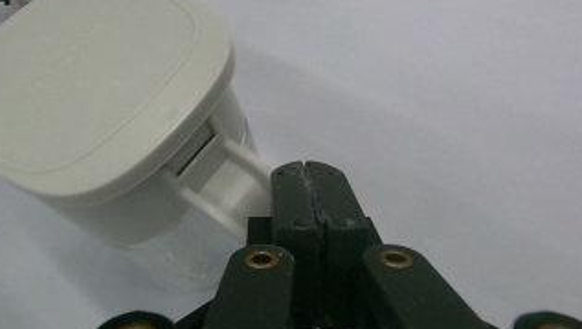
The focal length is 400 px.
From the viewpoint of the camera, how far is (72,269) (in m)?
0.206

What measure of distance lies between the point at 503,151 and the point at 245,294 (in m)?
0.186

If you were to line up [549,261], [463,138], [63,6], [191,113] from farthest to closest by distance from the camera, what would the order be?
[463,138]
[549,261]
[63,6]
[191,113]

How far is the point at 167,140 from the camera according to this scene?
0.345ft

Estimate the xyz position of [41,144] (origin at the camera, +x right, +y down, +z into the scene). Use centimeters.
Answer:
(-7.2, -0.6, 11.1)

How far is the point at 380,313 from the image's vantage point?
0.062 meters

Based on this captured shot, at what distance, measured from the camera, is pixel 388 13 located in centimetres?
27.2

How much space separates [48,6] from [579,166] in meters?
0.238

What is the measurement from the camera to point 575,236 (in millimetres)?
179

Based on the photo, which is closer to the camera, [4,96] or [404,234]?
[4,96]

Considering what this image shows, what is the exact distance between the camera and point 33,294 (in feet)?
0.662

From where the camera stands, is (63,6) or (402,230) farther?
(402,230)

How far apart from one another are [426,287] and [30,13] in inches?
6.16

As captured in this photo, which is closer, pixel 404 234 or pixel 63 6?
pixel 63 6

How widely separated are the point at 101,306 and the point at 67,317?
0.062ft

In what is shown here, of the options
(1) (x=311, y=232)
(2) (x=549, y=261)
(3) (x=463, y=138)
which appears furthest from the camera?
(3) (x=463, y=138)

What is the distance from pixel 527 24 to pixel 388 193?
0.144m

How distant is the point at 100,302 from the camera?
194 millimetres

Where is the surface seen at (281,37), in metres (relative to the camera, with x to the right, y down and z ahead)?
(-0.007, -0.086, 0.275)

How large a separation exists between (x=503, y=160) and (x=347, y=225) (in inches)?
6.16

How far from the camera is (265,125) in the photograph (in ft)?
0.778

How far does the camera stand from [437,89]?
0.763 feet

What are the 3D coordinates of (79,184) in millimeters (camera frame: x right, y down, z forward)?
(-55, 5, 102)
